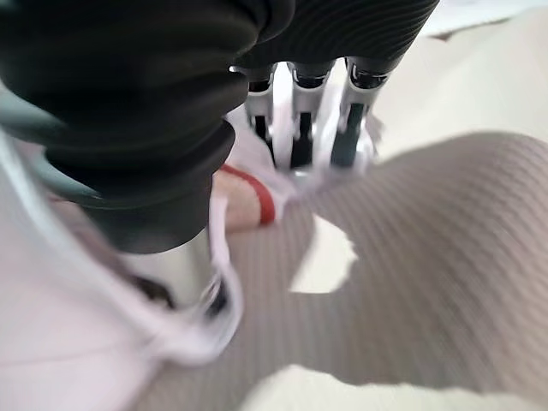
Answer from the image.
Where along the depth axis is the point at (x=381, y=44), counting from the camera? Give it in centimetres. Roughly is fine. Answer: 9 centimetres
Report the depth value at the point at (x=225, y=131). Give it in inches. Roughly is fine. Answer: 3 inches
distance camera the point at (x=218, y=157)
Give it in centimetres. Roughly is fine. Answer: 7 centimetres
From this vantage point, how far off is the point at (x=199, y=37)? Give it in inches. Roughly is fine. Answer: 2 inches
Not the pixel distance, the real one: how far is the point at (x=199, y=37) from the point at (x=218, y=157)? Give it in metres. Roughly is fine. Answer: 0.03 metres
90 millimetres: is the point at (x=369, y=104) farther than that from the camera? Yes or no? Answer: Yes
